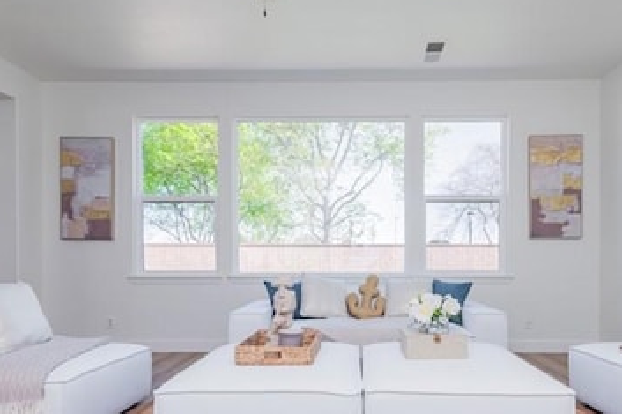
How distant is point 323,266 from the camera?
16.6 feet

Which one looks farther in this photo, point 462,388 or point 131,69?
point 131,69

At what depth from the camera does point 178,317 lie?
5.10m

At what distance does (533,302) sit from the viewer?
4.77 metres

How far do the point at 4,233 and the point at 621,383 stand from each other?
16.8ft

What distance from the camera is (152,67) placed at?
496cm

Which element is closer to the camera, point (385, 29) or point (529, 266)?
point (385, 29)

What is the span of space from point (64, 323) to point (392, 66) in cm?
416

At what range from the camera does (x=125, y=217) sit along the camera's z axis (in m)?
5.26

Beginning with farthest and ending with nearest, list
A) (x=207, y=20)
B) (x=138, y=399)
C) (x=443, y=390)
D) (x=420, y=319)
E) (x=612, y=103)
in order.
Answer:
(x=612, y=103)
(x=207, y=20)
(x=138, y=399)
(x=420, y=319)
(x=443, y=390)

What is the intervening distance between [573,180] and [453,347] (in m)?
3.20

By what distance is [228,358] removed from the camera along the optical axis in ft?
8.55

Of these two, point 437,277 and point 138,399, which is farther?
point 437,277

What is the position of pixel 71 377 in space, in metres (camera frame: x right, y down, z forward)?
(-1.18, 0.86, 2.45)

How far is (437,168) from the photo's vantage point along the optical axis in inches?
200

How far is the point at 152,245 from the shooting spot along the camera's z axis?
208 inches

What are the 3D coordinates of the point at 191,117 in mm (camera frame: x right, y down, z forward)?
(-1199, -884, 5307)

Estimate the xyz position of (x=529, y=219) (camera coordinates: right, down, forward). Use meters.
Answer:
(2.23, 0.14, 4.86)

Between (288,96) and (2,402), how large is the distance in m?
3.73

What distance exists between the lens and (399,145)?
16.8 ft

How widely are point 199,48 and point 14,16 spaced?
4.31 feet

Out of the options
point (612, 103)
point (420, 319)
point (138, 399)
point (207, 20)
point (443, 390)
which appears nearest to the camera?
point (443, 390)

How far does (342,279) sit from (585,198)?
2591 millimetres
